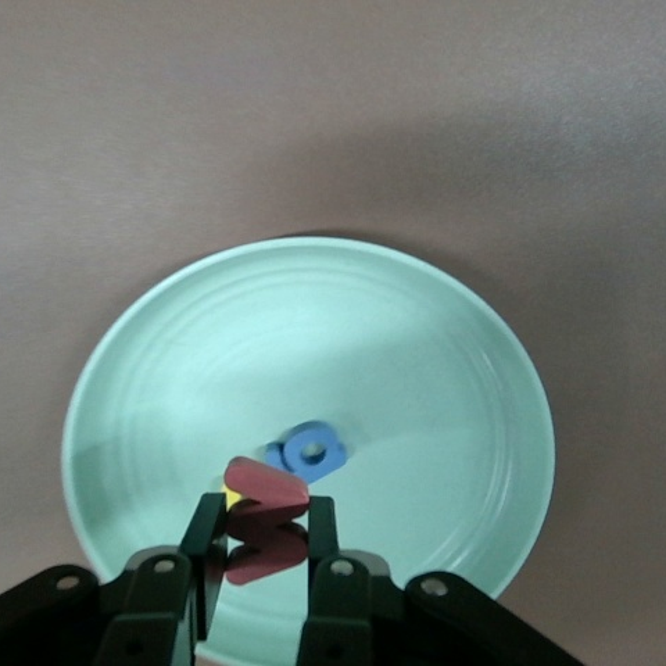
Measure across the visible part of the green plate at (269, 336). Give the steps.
Real span ≈ 18.9 cm
Opposite edges: (71, 402), (550, 422)
Span in the image = √((550 - 71)² + (422 - 402)²) = 479 px
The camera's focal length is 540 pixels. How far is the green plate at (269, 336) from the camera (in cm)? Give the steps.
Depth = focal length · real span / span in the image = 540 · 18.9 / 479 = 21.3 cm
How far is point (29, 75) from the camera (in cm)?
20.3
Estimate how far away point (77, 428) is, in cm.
21.5
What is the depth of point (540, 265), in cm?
22.4
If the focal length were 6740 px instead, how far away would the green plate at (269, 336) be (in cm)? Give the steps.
Depth = focal length · real span / span in the image = 6740 · 18.9 / 479 = 265.9 cm
